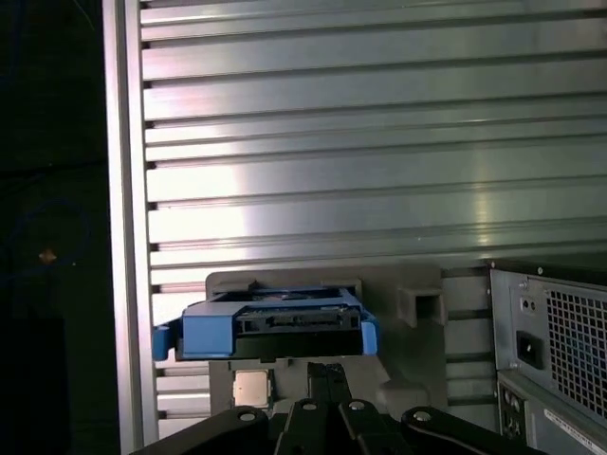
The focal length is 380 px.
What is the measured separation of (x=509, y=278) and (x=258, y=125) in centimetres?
26.8

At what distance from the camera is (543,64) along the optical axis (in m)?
0.350

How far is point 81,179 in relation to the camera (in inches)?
46.12

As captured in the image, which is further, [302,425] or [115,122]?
[115,122]

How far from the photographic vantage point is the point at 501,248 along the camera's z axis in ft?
1.141

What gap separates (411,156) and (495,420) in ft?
0.842

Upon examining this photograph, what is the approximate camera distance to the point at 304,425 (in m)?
0.100

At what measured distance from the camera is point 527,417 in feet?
0.935

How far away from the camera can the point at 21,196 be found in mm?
1174

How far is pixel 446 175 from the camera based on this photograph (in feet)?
1.151

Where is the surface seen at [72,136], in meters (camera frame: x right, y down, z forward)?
(-0.737, -0.302, 1.184)

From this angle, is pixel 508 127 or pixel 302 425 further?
pixel 508 127

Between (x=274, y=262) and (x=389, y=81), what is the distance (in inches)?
7.99

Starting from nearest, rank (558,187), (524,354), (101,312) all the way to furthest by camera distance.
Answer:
1. (524,354)
2. (558,187)
3. (101,312)

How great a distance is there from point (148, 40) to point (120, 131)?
94 millimetres

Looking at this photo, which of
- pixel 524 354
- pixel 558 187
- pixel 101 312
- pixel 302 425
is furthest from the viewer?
pixel 101 312

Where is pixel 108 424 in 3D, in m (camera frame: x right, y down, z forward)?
(-0.602, 0.594, 1.144)

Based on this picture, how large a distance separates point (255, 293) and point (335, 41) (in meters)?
0.248

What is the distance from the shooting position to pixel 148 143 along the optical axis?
360mm

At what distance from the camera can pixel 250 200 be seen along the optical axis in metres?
0.356

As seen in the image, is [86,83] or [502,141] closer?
[502,141]

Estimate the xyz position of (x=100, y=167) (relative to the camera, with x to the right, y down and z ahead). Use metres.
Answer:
(-0.642, -0.203, 1.173)

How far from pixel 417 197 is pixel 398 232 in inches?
1.47
